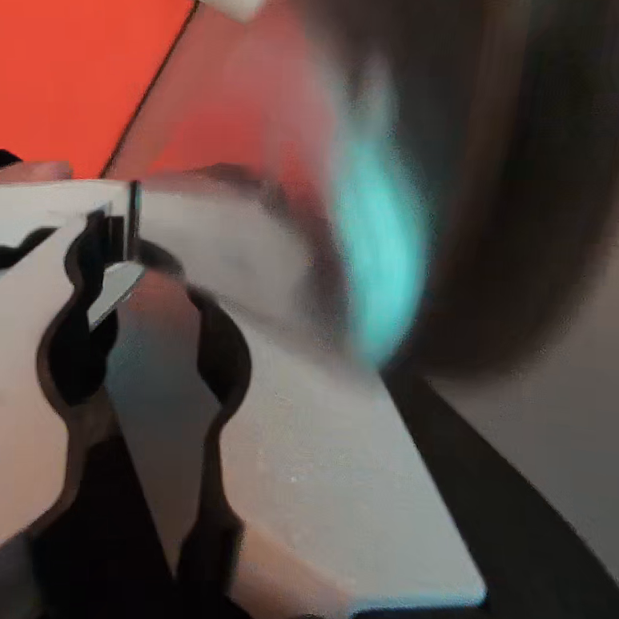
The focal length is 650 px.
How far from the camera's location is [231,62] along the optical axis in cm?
60.1

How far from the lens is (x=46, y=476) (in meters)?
0.07

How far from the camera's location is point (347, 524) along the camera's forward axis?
74mm

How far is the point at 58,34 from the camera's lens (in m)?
0.70
